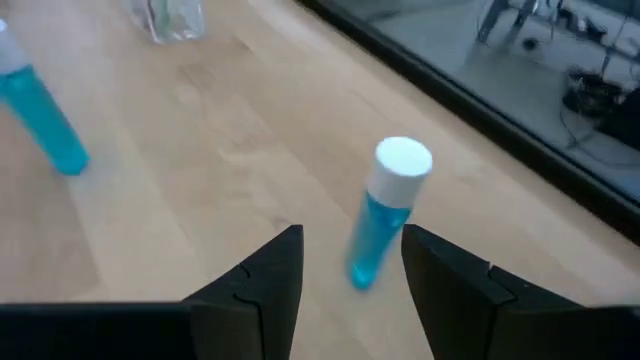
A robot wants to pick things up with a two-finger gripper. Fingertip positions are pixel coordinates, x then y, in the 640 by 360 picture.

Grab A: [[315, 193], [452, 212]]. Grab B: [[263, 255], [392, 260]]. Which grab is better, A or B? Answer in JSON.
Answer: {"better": "A", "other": "misses"}

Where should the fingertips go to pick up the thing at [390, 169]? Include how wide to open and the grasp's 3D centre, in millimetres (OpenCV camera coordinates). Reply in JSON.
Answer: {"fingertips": [[338, 186], [430, 226]], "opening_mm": 44, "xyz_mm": [28, 11, 146]}

